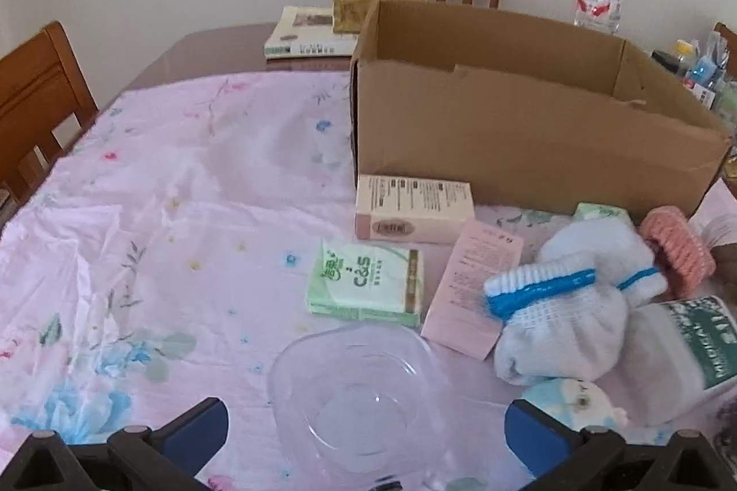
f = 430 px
**Question:** Reading the picture upward from its lower edge, which comes last, the book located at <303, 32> or the green tissue pack?
a. the book
b. the green tissue pack
**Answer:** a

**Question:** Sorting objects by depth in ascending order, with depth measured from the camera, which comes first, the green tissue pack or the book?
a. the green tissue pack
b. the book
**Answer:** a

**Question:** Would the green tissue pack need a longer hook than the book to pull it in to the camera?
a. yes
b. no
**Answer:** b

**Question:** On which side should I place a label so it sits over the cardboard box located at <548, 115>, right or left?
a. right
b. left
**Answer:** a

